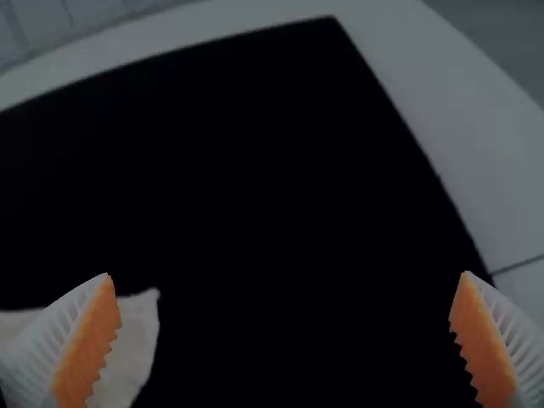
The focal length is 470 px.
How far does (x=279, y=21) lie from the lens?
75.8 centimetres

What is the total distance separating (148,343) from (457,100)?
0.431m

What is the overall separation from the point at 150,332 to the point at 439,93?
16.64 inches

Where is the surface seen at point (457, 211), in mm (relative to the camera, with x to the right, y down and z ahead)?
(150, -1, 370)

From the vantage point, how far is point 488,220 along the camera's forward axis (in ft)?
1.244

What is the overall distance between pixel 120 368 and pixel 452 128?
15.98 inches

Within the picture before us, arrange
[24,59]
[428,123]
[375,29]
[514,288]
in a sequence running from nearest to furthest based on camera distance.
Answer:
[514,288]
[428,123]
[375,29]
[24,59]

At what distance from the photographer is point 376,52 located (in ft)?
2.043

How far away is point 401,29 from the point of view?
0.672 meters

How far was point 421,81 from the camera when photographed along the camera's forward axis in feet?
1.814

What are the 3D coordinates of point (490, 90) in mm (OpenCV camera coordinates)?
(268, -155, 520)

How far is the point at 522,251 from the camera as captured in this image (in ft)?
1.145

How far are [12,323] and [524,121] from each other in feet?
1.925

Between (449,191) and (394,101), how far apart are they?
16.3 cm

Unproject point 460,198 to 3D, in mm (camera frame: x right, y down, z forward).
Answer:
(167, -13, 403)

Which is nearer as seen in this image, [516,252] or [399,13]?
[516,252]

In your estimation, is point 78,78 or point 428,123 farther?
point 78,78

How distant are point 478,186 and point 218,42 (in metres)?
0.475

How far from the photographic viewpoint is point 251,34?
0.698 meters

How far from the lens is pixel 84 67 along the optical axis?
789 mm

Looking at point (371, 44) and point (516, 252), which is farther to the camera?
point (371, 44)

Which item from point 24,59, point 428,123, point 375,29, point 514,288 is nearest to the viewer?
point 514,288

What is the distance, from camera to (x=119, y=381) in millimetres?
310
